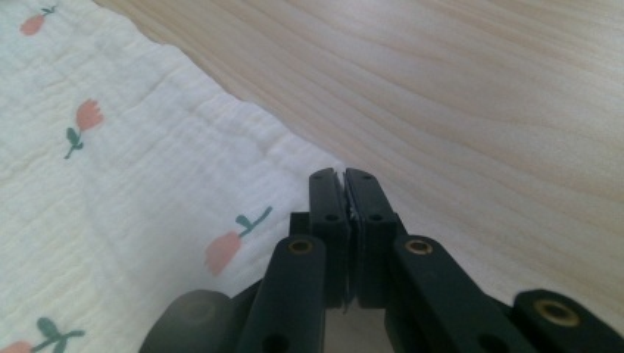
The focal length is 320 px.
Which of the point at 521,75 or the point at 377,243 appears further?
the point at 521,75

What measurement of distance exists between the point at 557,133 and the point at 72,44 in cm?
23.4

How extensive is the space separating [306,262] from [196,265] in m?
0.062

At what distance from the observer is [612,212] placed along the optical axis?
3.99 inches

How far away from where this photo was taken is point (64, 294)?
112 mm

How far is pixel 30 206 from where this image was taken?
129mm

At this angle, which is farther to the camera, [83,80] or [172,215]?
[83,80]

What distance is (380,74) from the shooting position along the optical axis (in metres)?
0.137

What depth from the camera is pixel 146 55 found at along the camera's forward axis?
0.523 feet

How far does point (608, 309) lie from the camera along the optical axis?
0.090 meters

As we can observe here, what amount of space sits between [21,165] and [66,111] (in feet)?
0.101

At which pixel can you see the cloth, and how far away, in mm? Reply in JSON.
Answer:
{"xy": [133, 183], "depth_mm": 128}

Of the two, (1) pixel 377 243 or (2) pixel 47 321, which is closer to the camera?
(1) pixel 377 243

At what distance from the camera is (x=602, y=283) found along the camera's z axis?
0.093 m

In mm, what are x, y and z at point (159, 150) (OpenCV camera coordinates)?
(-63, -11, 134)

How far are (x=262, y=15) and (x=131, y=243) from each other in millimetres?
124

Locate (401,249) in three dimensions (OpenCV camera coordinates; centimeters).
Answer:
(1.9, 1.5, 6.8)

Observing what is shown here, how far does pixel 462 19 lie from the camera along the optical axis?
14.5cm
